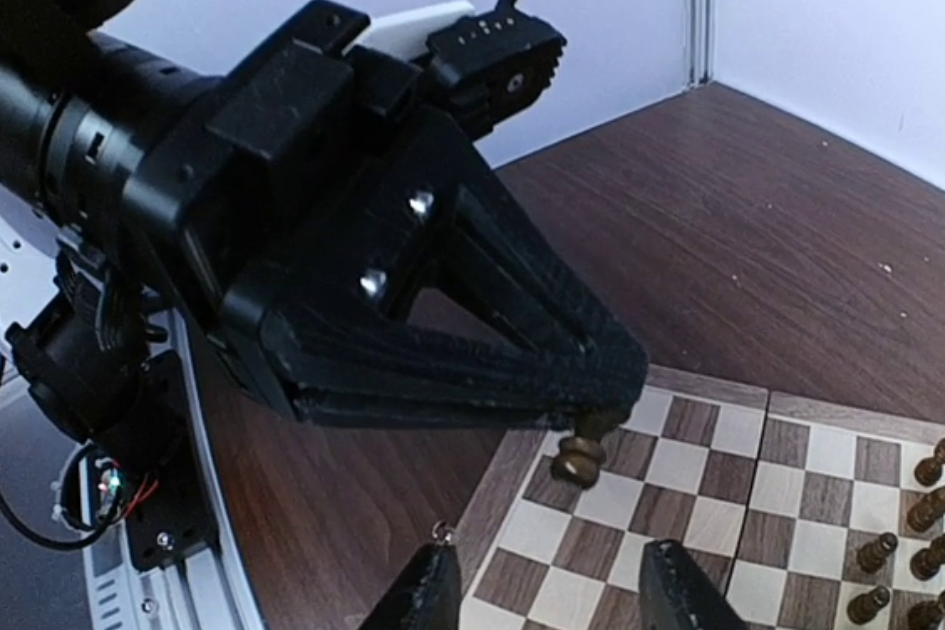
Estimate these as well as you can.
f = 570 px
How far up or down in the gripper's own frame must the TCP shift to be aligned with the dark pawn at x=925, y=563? 14 cm down
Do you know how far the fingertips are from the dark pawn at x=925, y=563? About 25 cm
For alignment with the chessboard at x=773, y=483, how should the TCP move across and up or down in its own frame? 13 cm right / 13 cm down
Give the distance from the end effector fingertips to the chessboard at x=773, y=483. About 23 cm
